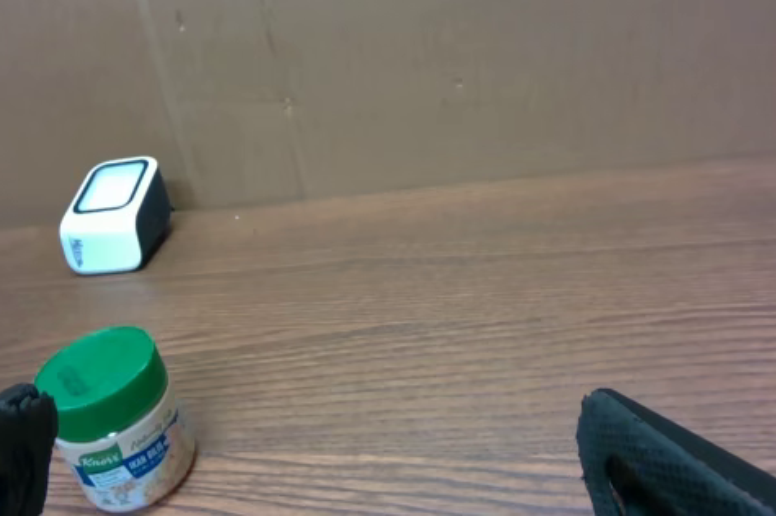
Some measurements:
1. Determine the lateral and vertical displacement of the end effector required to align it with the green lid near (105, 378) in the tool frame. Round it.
5 inches left, 5 inches down
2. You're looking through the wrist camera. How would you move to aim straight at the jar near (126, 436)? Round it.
4 inches left, 6 inches down
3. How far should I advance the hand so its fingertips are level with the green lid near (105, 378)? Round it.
around 6 inches
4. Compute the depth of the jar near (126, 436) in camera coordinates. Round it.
around 11 inches
